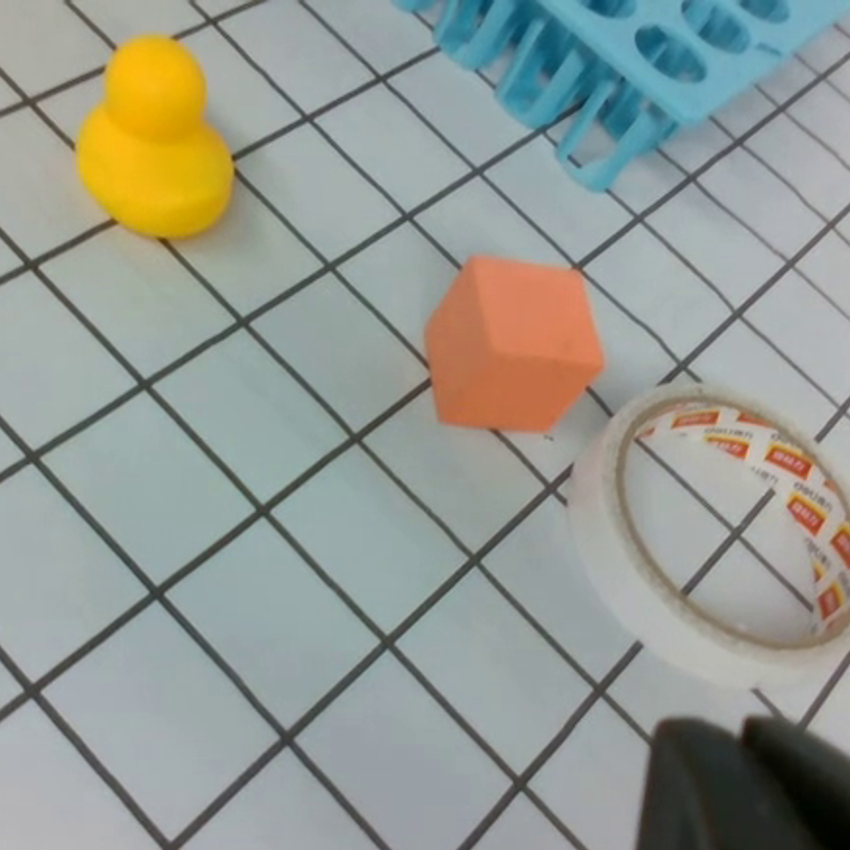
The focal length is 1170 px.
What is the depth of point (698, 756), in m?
0.102
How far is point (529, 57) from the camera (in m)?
0.421
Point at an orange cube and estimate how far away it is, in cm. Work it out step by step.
Location: (512, 339)
Opposite edges: (426, 344), (599, 344)
Span in the image = 599 - 426 = 173 px
True span ~ 5.2 cm
Depth = focal length * true span / span in the image = 1170 * 5.2 / 173 = 35.2 cm
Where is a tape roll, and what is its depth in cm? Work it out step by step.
Location: (709, 647)
Opposite edges: (607, 424), (837, 654)
Span in the image = sqrt((837 - 607)**2 + (654 - 424)**2) = 325 px
True span ~ 9.1 cm
Depth = focal length * true span / span in the image = 1170 * 9.1 / 325 = 32.8 cm
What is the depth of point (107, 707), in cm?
27.9
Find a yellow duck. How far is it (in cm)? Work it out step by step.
Location: (155, 165)
Opposite edges: (116, 51), (179, 236)
Span in the image = sqrt((179 - 116)**2 + (236 - 51)**2) = 195 px
True span ~ 5.4 cm
Depth = focal length * true span / span in the image = 1170 * 5.4 / 195 = 32.4 cm
